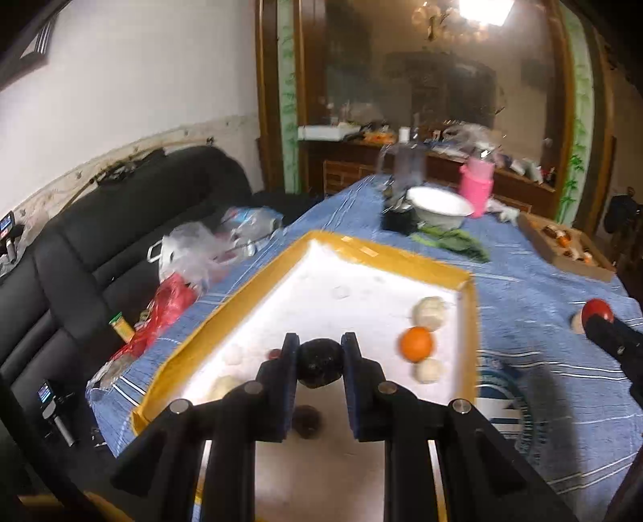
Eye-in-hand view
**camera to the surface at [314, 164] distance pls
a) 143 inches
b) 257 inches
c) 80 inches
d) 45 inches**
d) 45 inches

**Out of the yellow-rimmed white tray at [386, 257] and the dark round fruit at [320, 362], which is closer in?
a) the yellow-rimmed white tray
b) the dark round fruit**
b) the dark round fruit

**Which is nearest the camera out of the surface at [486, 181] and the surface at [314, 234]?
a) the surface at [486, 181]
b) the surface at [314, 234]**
b) the surface at [314, 234]

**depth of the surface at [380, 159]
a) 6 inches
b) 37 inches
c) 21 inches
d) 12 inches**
c) 21 inches

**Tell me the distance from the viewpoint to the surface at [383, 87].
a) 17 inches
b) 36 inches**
b) 36 inches

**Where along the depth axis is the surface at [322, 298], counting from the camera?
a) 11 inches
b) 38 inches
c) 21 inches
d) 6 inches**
a) 11 inches

